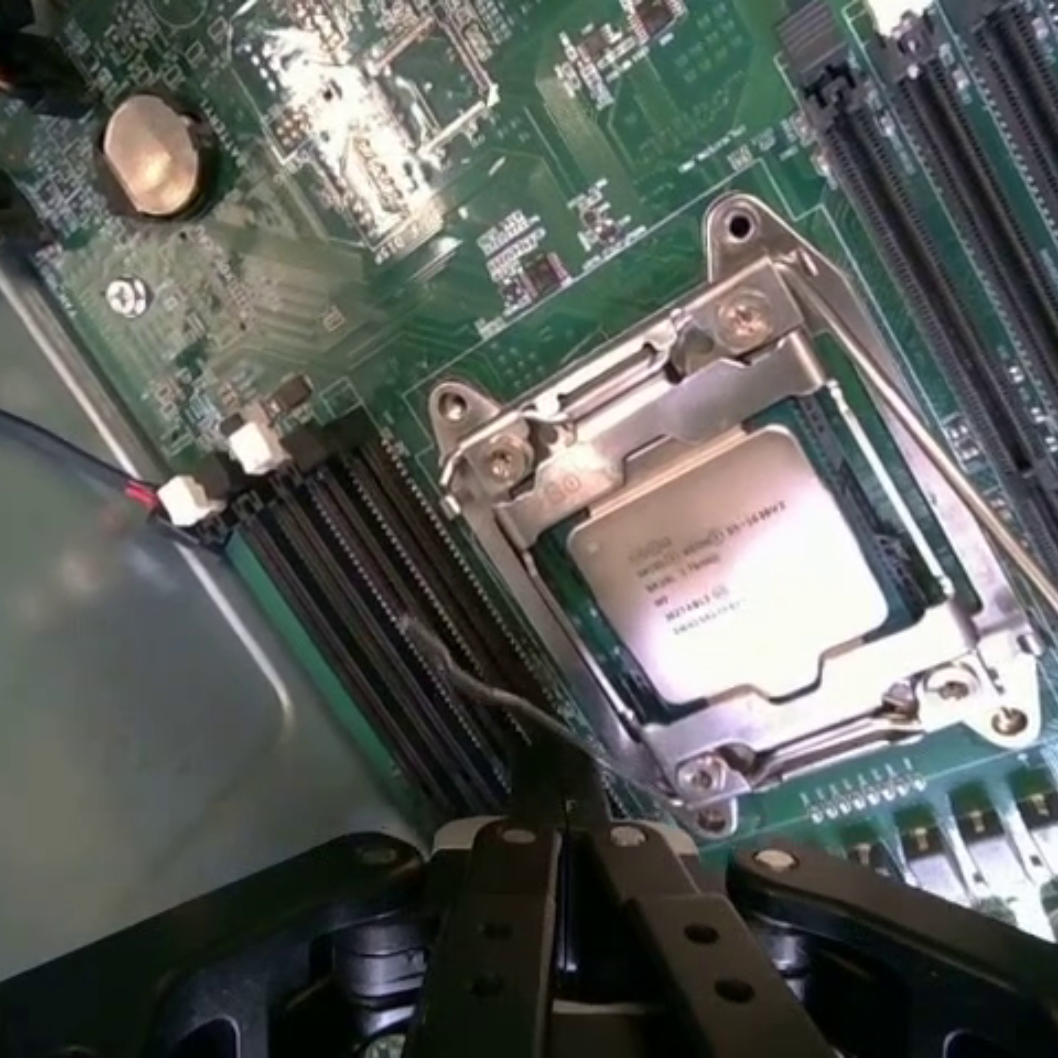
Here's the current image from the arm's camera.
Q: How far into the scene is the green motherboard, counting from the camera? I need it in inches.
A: 5.9 inches.
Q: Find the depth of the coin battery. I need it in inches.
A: 6.1 inches.
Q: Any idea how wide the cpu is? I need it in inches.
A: 1.7 inches.
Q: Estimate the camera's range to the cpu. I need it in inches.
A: 5.7 inches.
